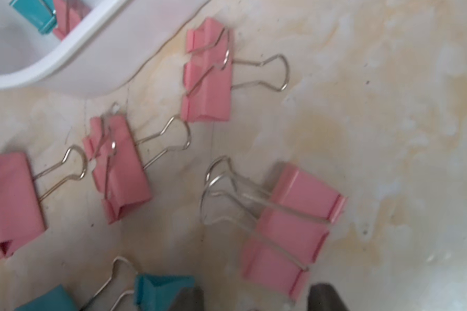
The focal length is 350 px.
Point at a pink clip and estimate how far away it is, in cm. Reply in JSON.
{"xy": [303, 203], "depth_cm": 15.9}
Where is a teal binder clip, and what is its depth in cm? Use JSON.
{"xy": [34, 0], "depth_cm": 22.8}
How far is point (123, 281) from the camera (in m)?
0.190
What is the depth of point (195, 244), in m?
0.185
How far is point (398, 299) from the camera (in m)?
0.156
